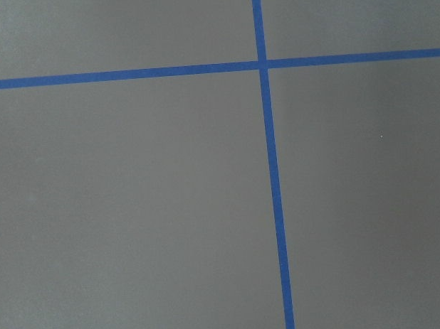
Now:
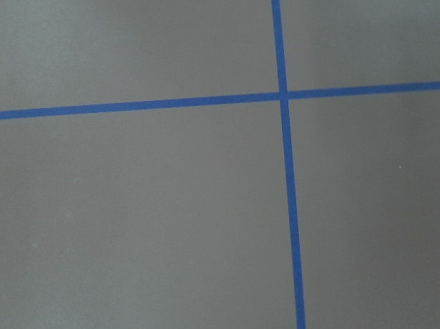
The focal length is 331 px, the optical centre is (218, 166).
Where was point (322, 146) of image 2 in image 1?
[303, 116]
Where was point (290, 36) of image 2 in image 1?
[268, 2]
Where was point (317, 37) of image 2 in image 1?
[295, 3]
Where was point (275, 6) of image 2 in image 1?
out of view
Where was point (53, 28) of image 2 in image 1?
out of view
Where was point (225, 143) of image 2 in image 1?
[203, 115]
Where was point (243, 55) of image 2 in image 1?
[219, 21]
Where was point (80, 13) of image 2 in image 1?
out of view
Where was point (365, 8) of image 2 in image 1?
out of view
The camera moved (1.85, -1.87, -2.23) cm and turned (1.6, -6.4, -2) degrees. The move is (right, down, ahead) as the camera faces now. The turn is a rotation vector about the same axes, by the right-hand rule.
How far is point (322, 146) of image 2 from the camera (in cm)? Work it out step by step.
Match in image 1: (303, 116)
Lens distortion: small
Corrected for the turn = (303, 116) rotated by (-1.6, 6.4, 2) degrees = (345, 128)
Parallax in x = 345 − 322 = 23 px
Pixels from centre = 345 − 218 = 127 px
Depth = (focal length × move right − pixels from centre × move ahead) / parallax = (331 × 1.85 − 127 × (-2.23)) / 23 = (612.35 − (-283.21)) / 23 = 895.56 / 23 = 38.9 cm
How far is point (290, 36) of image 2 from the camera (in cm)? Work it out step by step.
Match in image 1: (268, 2)
Lens distortion: small
Corrected for the turn = (268, 2) rotated by (-1.6, 6.4, 2) degrees = (311, 12)
Parallax in y = 12 − 36 = -24 px
Pixels from centre = 12 − 166 = -154 px
Depth = (focal length × move down − pixels from centre × move ahead) / parallax = (331 × (-1.87) − (-154) × (-2.23)) / (-24) = (-618.97 − 343.42) / (-24) = -962.39 / (-24) = 40.1 cm
